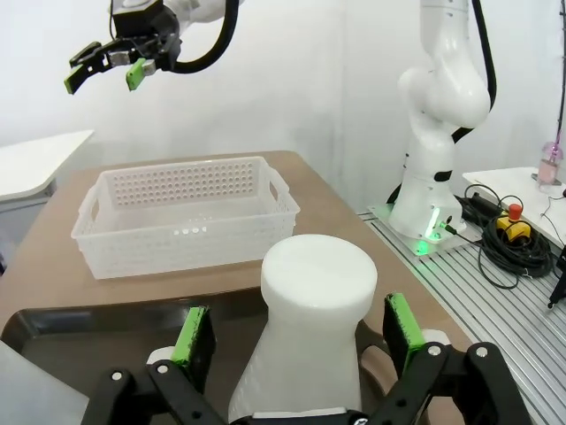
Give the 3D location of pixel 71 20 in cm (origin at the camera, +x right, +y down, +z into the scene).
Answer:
(-80.8, -74.9, 86.2)

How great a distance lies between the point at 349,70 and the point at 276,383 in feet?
4.645

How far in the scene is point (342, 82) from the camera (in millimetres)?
1335

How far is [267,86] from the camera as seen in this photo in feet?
4.112

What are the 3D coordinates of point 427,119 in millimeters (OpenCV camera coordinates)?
(319, -213, 634)

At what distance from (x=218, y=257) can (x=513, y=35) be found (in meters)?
2.031

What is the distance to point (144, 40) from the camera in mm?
328

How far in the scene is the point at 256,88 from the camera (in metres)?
1.244

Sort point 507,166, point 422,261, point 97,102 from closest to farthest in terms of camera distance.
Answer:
point 422,261
point 97,102
point 507,166

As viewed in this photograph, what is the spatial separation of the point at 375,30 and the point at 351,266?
1468 millimetres

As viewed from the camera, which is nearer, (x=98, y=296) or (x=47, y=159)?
(x=98, y=296)

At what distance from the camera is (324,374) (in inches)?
4.95

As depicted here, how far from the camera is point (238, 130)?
1.306m

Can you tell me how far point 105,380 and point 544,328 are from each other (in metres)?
0.714

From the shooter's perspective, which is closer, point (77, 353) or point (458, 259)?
point (77, 353)

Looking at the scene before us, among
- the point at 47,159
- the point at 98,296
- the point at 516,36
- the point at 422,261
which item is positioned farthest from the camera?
the point at 516,36

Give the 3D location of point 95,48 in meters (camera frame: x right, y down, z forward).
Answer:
(-0.244, -0.219, 0.325)

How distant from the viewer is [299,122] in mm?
1373

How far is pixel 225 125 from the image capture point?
50.35 inches

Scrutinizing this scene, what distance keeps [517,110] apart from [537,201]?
1139 millimetres

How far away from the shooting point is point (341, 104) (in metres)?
1.384

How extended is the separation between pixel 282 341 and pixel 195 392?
0.049 meters

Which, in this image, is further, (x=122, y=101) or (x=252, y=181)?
(x=122, y=101)
